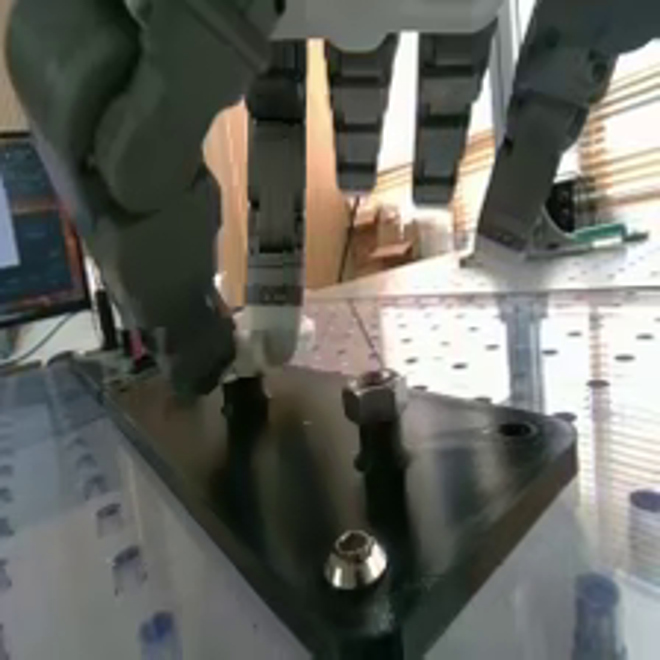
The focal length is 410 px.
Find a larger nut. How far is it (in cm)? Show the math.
Location: (375, 396)
Opposite edges: (346, 403), (404, 392)
Size in pixels = √((404 - 346)² + (403 - 392)²) = 59 px
Real size ≈ 1.2 cm
Distance = focal length × real size / size in pixels = 410 × 1.2 / 59 = 8.3 cm
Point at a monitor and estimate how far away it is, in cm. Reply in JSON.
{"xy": [42, 269], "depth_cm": 89.5}
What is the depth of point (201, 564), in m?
0.082
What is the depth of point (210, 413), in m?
0.143
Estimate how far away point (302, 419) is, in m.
0.122
